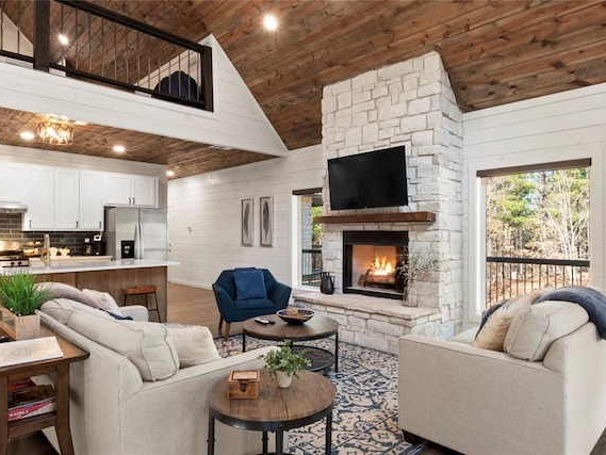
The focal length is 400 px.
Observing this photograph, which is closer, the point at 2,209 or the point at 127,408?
the point at 127,408

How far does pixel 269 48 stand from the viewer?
5499 mm

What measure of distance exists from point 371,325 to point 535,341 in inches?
106

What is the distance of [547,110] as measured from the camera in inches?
169

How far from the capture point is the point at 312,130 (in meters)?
6.45

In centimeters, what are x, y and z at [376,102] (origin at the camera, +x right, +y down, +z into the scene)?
(94, -160, 514)

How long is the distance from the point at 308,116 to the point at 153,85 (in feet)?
11.3

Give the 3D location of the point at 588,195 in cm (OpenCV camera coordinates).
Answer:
(302, -34, 419)

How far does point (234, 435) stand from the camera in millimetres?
2063

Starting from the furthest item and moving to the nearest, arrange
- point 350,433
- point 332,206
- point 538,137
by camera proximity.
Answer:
point 332,206 > point 538,137 > point 350,433

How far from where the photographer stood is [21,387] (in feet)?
7.70

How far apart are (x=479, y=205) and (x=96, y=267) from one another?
15.6 ft

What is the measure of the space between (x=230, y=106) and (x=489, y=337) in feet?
16.7

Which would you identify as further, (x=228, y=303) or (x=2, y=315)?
(x=228, y=303)

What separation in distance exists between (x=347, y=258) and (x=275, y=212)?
235 centimetres

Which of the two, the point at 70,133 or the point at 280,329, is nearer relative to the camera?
the point at 280,329

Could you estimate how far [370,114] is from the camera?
5.23m

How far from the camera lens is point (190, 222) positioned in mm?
9768

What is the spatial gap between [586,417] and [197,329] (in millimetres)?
2122

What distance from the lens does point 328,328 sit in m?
3.55

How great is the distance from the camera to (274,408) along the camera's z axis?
1.68m

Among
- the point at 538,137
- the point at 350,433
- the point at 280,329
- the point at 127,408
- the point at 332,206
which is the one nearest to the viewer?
the point at 127,408

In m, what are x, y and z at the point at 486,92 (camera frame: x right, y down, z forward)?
(2.12, -1.57, 4.61)
